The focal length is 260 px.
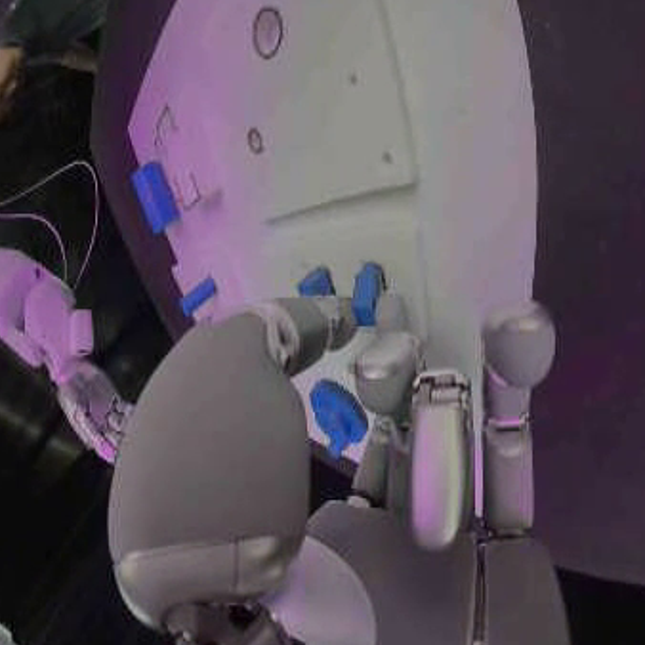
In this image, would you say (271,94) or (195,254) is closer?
(271,94)

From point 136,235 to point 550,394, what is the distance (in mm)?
567

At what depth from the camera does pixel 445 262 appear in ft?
0.37

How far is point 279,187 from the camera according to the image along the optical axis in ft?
0.48

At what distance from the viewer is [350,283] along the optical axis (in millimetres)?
148

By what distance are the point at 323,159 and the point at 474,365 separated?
119 millimetres

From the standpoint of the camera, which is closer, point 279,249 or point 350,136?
point 350,136

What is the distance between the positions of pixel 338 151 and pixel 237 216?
0.11 m

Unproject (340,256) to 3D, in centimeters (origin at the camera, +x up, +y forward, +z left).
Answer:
(3.0, 14.4, -1.0)

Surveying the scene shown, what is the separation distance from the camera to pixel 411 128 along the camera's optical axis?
0.10m

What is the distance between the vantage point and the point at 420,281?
4.80 inches

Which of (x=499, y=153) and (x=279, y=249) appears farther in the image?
(x=279, y=249)

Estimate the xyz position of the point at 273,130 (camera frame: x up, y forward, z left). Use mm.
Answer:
(86, 130, 28)

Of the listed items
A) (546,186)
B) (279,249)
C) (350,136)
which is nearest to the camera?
(546,186)

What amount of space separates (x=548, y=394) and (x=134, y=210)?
1.740 ft

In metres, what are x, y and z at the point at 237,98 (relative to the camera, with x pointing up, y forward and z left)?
(0.111, 0.134, 0.053)

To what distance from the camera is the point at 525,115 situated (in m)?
0.07

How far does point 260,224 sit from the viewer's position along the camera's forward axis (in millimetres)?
180

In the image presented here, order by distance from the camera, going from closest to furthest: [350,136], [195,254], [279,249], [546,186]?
[546,186] < [350,136] < [279,249] < [195,254]

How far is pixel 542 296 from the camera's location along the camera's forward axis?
0.09 meters

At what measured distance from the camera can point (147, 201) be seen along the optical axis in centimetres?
22.5

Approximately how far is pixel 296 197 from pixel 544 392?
0.549 ft

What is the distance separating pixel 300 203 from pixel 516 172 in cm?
10.9
